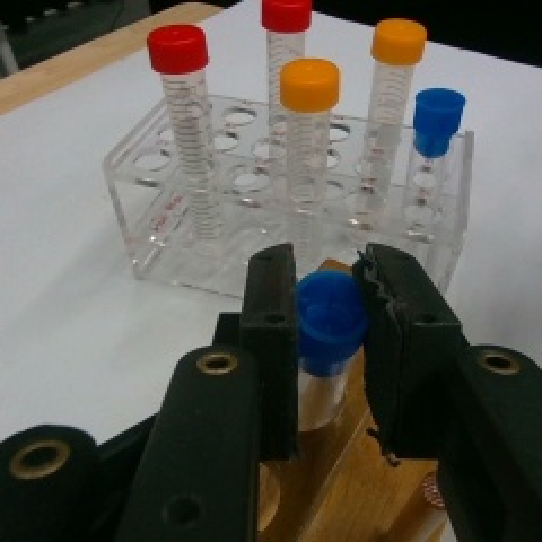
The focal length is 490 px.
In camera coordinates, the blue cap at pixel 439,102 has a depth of 16.2 centimetres.
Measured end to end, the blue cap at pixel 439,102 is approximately 2.2 centimetres.
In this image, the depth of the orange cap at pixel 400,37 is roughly 19.1 centimetres.
